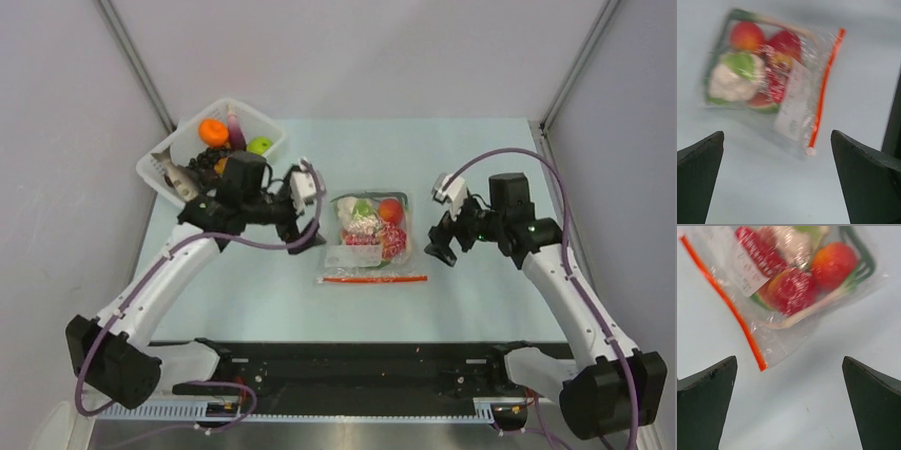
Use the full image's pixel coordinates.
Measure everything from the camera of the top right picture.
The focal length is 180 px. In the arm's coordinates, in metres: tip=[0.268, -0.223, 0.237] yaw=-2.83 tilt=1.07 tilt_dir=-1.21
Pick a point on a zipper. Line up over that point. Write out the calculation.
Zipper: pixel (824, 83)
Spot straight below the gripper: (789, 143)
Gap right in the picture ~ 0.078 m
Gap up in the picture ~ 0.124 m
Picture right, in the arm's axes = (cos(yaw), sin(yaw)) = (cos(-2.83), sin(-2.83)) = (-0.952, -0.307)
Picture up, in the arm's axes = (-sin(yaw), cos(yaw)) = (0.307, -0.952)
Move = gap right * picture right + gap up * picture up = 0.078 * (-0.952, -0.307) + 0.124 * (0.307, -0.952) = (-0.036, -0.142) m
Target = tip + move = (0.268, -0.223) + (-0.036, -0.142) = (0.232, -0.365) m
Length of the move = sqrt((-0.036)**2 + (-0.142)**2) = 0.146 m
Lined up before moving (within 0.02 m)? 0.146 >= 0.02, so no
